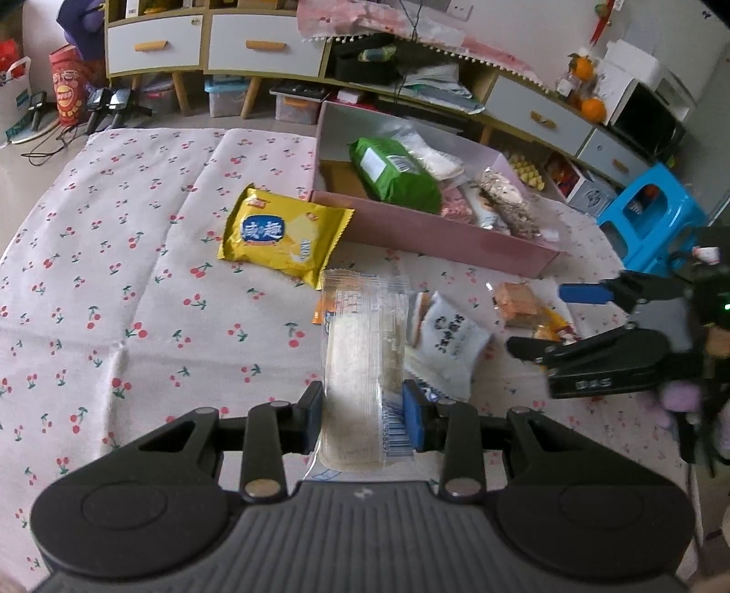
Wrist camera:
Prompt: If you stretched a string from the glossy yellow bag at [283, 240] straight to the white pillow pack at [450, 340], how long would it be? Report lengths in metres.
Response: 0.138 metres.

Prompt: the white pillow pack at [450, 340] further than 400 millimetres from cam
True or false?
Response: False.

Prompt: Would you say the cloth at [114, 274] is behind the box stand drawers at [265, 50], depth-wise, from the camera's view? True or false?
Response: False.

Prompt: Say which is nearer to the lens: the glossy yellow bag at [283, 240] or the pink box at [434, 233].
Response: The glossy yellow bag.

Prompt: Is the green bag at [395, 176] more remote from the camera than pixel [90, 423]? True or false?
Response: True.

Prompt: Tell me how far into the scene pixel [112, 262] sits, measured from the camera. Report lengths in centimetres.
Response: 21.6 centimetres.

